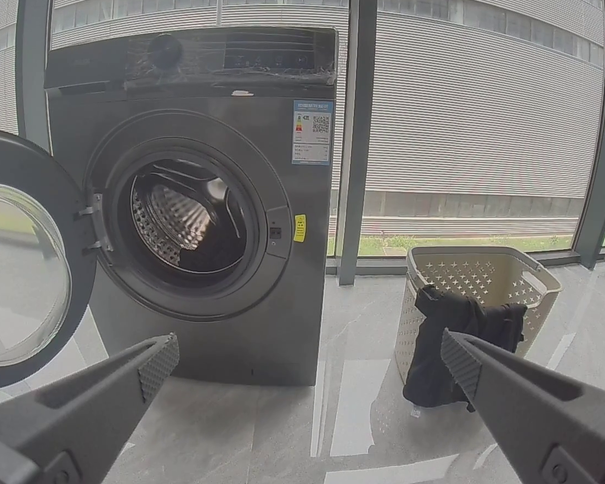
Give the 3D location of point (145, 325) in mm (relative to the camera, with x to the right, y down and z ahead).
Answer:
(-386, 216, 653)

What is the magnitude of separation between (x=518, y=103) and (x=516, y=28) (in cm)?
35.0

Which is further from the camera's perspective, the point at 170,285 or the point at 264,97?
the point at 170,285

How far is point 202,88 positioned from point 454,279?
0.829m

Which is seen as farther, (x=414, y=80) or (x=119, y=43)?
(x=414, y=80)

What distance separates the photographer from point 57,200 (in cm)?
42.5

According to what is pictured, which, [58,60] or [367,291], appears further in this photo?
[367,291]

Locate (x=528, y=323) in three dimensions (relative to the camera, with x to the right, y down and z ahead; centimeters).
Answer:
(54.9, 22.0, 58.7)

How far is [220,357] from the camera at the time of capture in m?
0.693

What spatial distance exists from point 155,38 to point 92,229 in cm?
40.0

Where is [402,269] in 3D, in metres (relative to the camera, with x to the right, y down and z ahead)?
(0.459, 0.133, 1.284)

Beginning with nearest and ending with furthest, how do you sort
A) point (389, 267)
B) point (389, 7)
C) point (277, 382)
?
1. point (277, 382)
2. point (389, 7)
3. point (389, 267)

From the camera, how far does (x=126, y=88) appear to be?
0.412 m

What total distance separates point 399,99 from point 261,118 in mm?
800

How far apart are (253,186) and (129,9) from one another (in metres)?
1.106

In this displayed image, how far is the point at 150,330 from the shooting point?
66.0 centimetres

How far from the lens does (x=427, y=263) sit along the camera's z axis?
78.4cm

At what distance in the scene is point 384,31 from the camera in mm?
877

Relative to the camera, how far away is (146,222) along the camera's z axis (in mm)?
598

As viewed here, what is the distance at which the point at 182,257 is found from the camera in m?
0.635

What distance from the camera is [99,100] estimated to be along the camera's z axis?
0.421 m

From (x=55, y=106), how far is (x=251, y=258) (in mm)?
520

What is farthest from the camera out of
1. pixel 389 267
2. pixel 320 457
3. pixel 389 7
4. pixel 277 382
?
pixel 389 267
